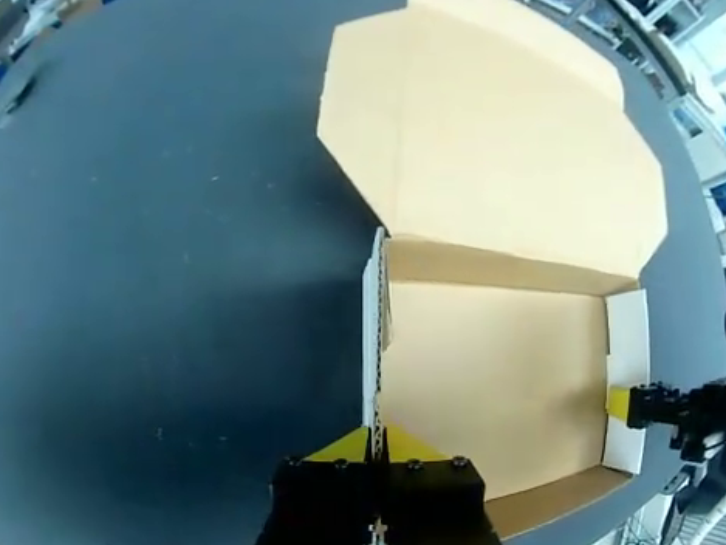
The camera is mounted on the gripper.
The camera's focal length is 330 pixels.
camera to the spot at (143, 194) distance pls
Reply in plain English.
The depth is 17.2 centimetres.
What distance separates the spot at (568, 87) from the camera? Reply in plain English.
Around 16.4 centimetres.
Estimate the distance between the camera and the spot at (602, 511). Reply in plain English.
It's roughly 16.7 centimetres from the lens.
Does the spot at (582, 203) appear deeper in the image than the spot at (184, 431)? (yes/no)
yes
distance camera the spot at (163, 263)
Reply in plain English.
Roughly 16.5 centimetres.
